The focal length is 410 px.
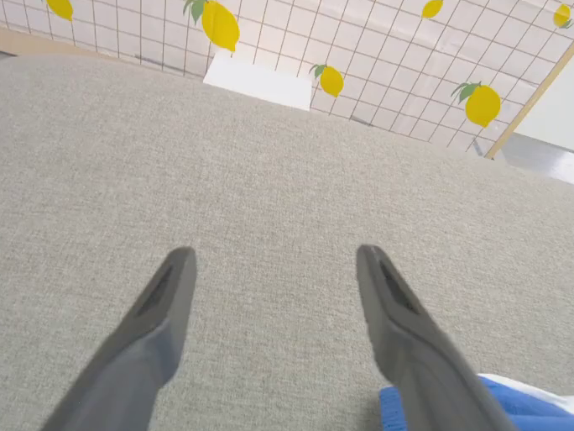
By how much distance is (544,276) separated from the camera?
0.33 metres

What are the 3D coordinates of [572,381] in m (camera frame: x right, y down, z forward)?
(0.187, 0.108, 0.271)

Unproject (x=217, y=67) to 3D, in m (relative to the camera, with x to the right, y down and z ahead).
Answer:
(-0.145, -0.307, 0.855)

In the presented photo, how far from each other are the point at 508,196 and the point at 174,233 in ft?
1.05

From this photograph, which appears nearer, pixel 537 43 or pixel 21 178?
pixel 21 178

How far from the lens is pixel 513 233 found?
1.184 feet

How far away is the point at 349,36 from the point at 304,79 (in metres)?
0.13

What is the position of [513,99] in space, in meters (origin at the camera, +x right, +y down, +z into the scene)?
(0.477, -0.246, 0.901)

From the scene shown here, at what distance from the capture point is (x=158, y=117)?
0.35 meters

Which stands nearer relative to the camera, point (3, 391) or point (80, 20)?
point (3, 391)

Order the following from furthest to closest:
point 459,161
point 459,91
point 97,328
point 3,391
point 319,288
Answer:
point 459,91, point 459,161, point 319,288, point 97,328, point 3,391

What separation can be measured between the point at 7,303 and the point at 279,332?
0.497 feet

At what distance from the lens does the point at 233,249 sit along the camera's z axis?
270 millimetres

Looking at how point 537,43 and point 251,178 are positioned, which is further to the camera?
point 537,43

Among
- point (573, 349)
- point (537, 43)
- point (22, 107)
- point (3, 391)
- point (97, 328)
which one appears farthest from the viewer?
point (537, 43)

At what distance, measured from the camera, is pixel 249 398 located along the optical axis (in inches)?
8.24

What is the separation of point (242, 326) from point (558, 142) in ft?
4.10

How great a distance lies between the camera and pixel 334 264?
0.28 m

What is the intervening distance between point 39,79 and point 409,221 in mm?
349

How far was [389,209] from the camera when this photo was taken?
1.111ft

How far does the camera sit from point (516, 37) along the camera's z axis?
0.81 metres

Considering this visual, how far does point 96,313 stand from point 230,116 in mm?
224

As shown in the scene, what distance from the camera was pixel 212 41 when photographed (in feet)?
2.81
